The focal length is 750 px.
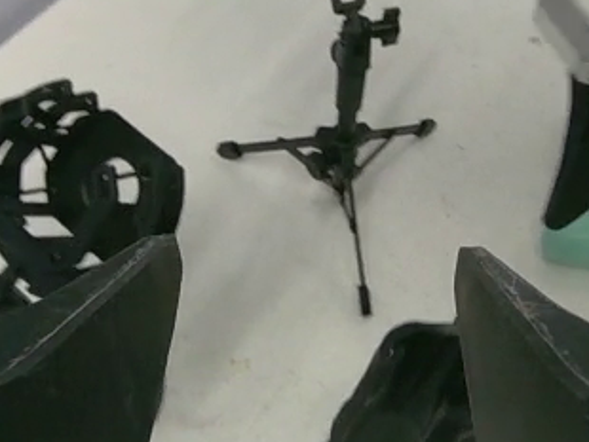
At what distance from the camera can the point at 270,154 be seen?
2.024 ft

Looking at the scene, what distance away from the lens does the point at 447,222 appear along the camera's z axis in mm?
587

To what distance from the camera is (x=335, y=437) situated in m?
0.509

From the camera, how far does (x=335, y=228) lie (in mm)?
586

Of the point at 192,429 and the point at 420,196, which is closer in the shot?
the point at 192,429

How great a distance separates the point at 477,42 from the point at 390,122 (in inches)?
4.92

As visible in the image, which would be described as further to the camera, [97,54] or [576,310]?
[97,54]

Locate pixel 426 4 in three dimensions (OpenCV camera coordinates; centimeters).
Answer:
(12.6, -20.6, 69.3)

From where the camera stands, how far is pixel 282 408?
0.523 meters

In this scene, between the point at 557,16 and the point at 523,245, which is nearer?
the point at 557,16

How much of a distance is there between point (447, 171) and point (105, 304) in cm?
52.4

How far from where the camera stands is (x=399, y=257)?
0.574m

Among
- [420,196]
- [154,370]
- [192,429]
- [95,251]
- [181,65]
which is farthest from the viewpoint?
[181,65]

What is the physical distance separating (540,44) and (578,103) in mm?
381

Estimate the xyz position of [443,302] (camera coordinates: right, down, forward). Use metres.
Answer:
(0.112, 0.060, 0.557)

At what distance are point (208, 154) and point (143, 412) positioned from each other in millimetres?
495

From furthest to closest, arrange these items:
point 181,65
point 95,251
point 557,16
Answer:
point 181,65
point 95,251
point 557,16

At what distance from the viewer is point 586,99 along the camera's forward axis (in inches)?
12.37

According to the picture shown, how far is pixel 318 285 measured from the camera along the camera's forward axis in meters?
0.564

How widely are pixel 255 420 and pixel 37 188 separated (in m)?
0.226

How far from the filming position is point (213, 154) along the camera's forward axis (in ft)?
2.024

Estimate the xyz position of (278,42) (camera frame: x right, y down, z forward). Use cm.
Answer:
(-1.4, -16.2, 67.2)

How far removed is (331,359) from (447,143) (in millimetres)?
210
